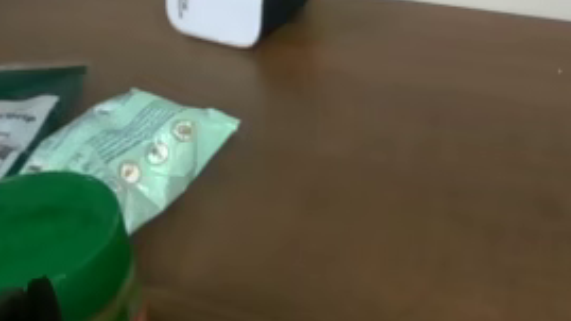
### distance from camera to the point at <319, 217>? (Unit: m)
0.383

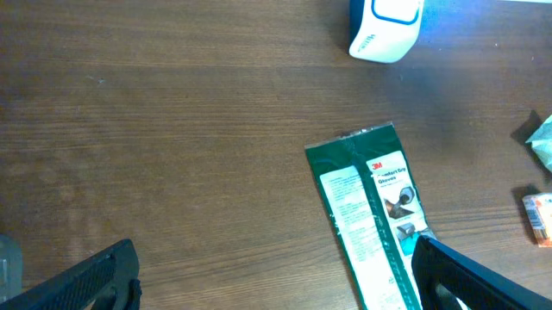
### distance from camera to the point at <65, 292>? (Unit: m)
0.063

